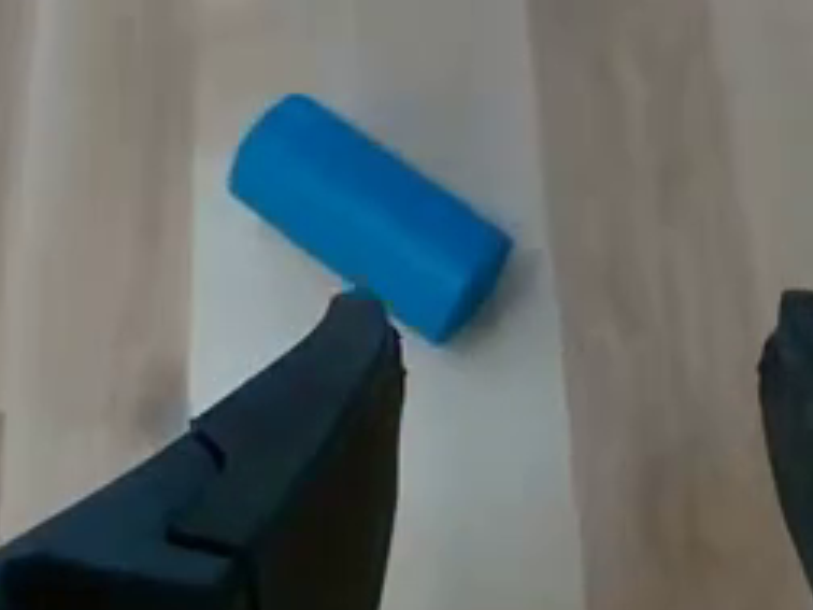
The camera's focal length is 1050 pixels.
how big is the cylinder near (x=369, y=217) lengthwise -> 6.5 cm
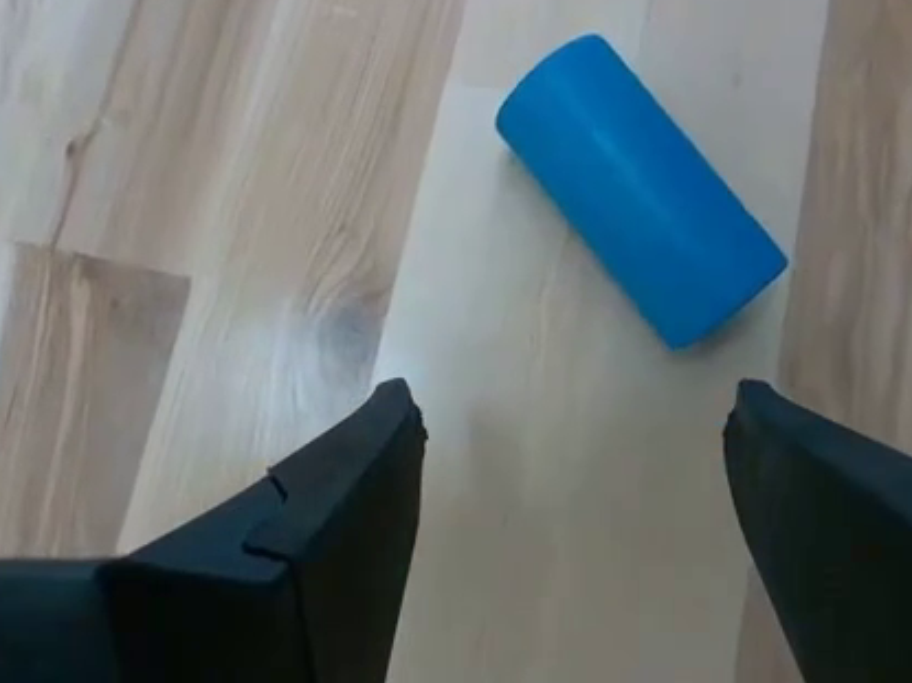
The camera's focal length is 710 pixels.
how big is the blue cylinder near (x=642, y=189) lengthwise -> 6.1 cm
